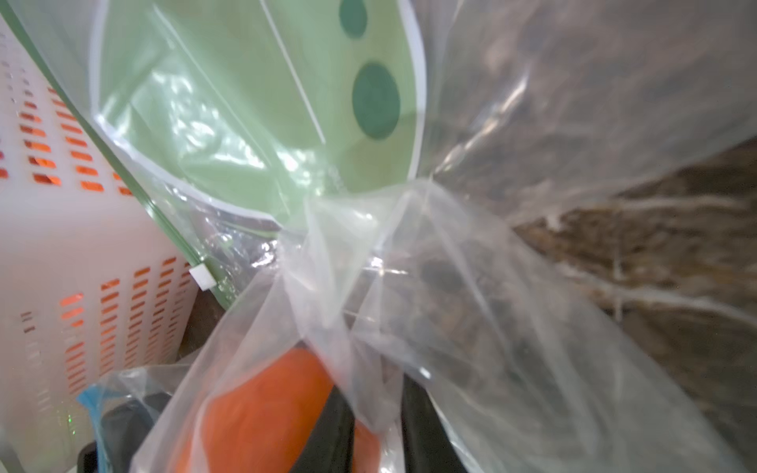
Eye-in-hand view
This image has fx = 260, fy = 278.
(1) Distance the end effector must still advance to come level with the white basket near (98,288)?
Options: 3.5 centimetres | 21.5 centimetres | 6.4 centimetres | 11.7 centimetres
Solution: 3.5 centimetres
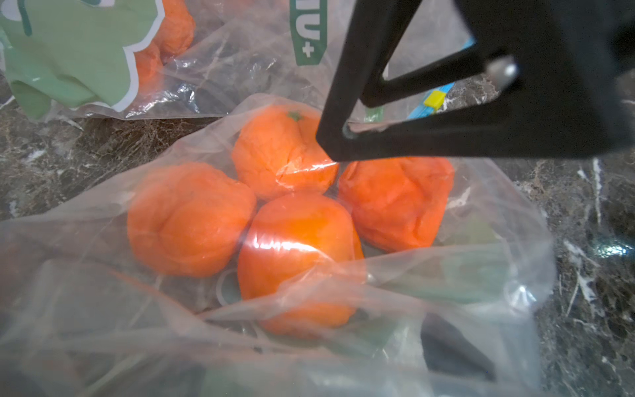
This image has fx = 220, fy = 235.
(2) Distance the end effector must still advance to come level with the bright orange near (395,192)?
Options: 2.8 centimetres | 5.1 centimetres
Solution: 5.1 centimetres
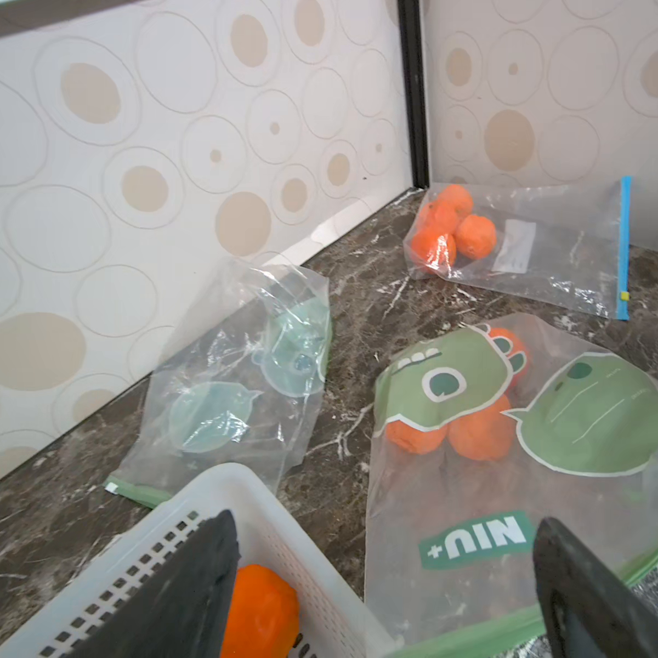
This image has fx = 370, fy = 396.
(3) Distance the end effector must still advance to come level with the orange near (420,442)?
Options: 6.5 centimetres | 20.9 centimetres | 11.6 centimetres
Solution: 20.9 centimetres
